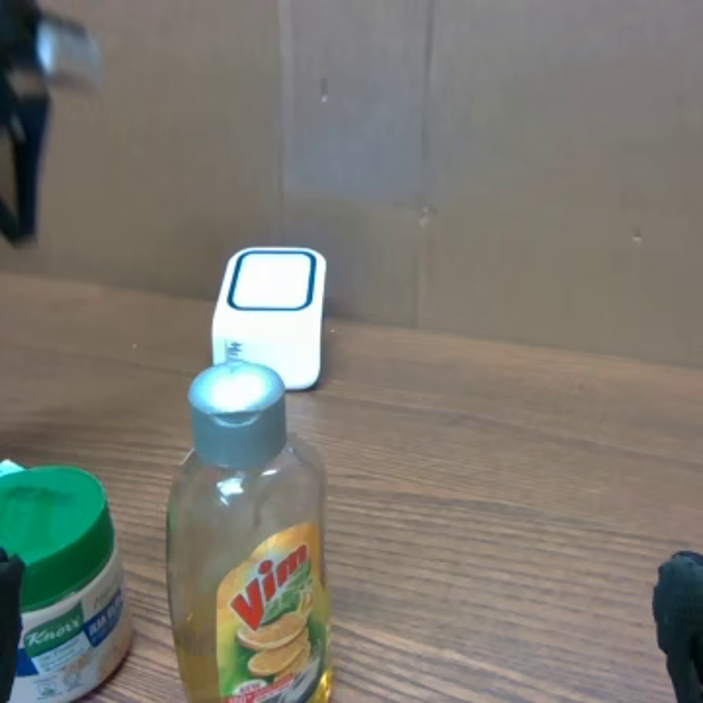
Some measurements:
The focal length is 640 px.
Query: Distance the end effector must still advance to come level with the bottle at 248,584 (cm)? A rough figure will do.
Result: 9 cm
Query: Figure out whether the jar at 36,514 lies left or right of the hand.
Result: Left
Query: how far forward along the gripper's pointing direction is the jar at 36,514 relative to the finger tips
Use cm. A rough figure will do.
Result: 14 cm
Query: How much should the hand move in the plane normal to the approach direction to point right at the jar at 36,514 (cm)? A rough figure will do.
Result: 13 cm left, 10 cm down
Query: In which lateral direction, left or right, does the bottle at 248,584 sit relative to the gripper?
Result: Left
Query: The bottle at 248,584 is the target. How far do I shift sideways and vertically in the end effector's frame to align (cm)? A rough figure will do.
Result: 4 cm left, 9 cm down
